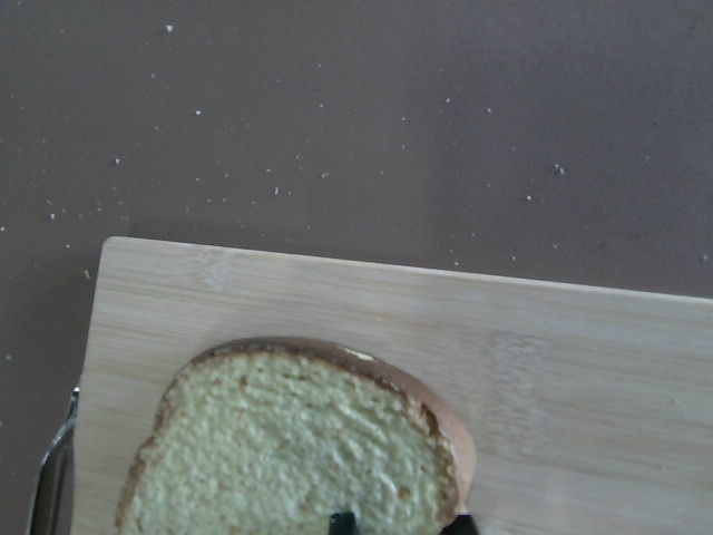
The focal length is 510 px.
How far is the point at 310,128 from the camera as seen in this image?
206mm

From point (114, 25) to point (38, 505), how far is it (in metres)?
0.22

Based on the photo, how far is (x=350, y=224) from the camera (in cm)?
19.7

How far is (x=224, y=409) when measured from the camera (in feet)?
0.54

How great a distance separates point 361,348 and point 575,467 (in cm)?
7.5

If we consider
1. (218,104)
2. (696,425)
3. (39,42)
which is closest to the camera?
(696,425)

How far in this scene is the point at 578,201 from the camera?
0.18 meters

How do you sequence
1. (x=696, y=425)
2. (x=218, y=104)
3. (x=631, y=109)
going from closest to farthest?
(x=696, y=425)
(x=631, y=109)
(x=218, y=104)

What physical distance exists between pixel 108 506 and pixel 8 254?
0.425 ft

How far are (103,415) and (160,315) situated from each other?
4.6cm

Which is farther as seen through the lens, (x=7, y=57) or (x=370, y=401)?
(x=7, y=57)

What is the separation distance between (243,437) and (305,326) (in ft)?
0.14

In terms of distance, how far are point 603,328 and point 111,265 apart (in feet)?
0.60

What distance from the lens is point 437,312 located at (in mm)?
170

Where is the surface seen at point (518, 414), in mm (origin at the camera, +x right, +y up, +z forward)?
(50, -46, 160)

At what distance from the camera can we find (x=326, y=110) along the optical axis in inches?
8.05

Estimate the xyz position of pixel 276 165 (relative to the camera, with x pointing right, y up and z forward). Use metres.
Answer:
(-0.033, 0.041, 0.209)

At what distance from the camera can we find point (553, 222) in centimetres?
17.7

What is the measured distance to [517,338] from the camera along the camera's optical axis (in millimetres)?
162

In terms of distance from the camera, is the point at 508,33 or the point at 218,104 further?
the point at 218,104

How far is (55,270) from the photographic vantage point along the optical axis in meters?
0.24

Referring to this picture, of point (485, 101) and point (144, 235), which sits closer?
point (485, 101)

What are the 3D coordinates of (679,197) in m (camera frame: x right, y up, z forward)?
(0.104, 0.022, 0.167)
